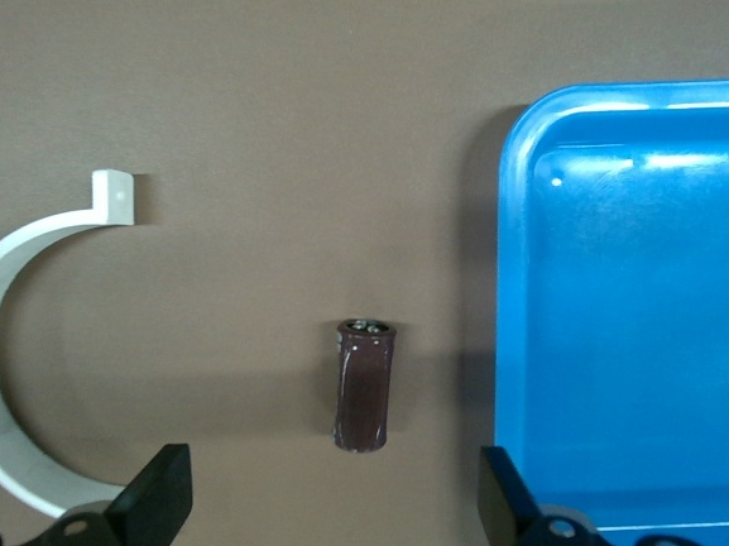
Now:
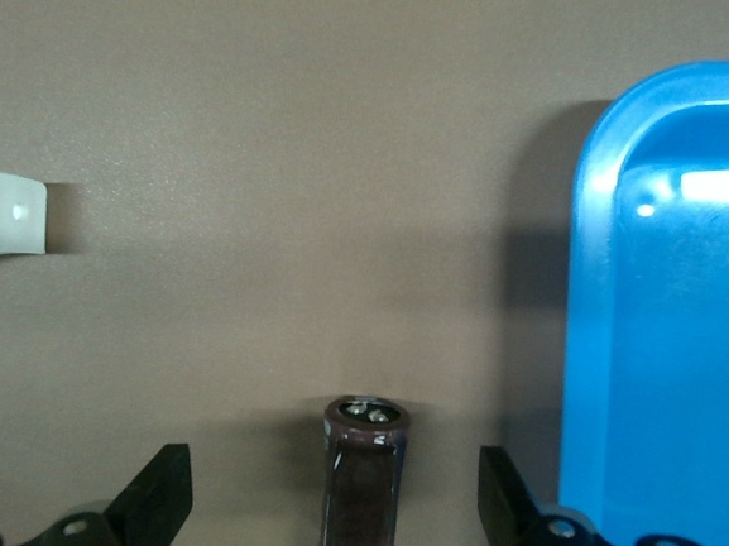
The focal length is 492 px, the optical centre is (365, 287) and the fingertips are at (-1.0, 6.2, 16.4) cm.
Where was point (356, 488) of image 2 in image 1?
[360, 376]
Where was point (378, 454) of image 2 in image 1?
[374, 352]
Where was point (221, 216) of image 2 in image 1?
[258, 194]
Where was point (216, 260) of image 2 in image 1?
[256, 226]
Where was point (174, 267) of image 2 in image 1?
[226, 232]
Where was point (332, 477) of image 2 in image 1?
[343, 369]
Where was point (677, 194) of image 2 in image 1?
[578, 169]
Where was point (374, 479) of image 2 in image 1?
[372, 369]
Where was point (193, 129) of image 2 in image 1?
[236, 132]
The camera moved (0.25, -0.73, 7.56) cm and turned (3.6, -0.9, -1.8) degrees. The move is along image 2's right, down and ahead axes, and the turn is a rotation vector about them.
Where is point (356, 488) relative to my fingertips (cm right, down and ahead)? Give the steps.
Same point in image 1: (360, 376)
Lens distortion: small
Corrected for the turn = (360, 376) rotated by (-3.6, 0.9, 1.8) degrees = (364, 408)
Disparity in y = 408 - 488 = -80 px
Pixels from centre = 408 - 287 = 121 px
Depth = (focal length * move down - pixels from centre * move ahead) / disparity = (492 * (-0.73) - 121 * 7.56) / (-80) = (-359.16 - 914.76) / (-80) = -1273.92 / (-80) = 15.9 cm
Right of the camera = (x - centre x) * depth / focal length = (356 - 365) * 15.9 / 492 = -0.3 cm
Down from the camera = (y - centre y) * depth / focal length = (488 - 287) * 15.9 / 492 = 6.5 cm
Offset = (right, down, depth) - fingertips = (-0.3, 6.5, 15.9) - (-1.0, 6.2, 16.4) = (0.7, 0.3, -0.5) cm
If I closed now, would that point be between the fingertips? yes
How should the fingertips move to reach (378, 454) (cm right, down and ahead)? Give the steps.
Same point in image 1: (374, 352)
Lens distortion: small
Corrected for the turn = (374, 352) rotated by (-3.6, 0.9, 1.8) degrees = (379, 384)
Disparity in y = 384 - 454 = -70 px
Pixels from centre = 384 - 287 = 97 px
Depth = (focal length * move down - pixels from centre * move ahead) / disparity = (492 * (-0.73) - 97 * 7.56) / (-70) = (-359.16 - 733.32) / (-70) = -1092.48 / (-70) = 15.6 cm
Right of the camera = (x - centre x) * depth / focal length = (378 - 365) * 15.6 / 492 = 0.4 cm
Down from the camera = (y - centre y) * depth / focal length = (454 - 287) * 15.6 / 492 = 5.3 cm
Offset = (right, down, depth) - fingertips = (0.4, 5.3, 15.6) - (-1.0, 6.2, 16.4) = (1.4, -0.9, -0.8) cm
If I closed now, would that point be between the fingertips? yes
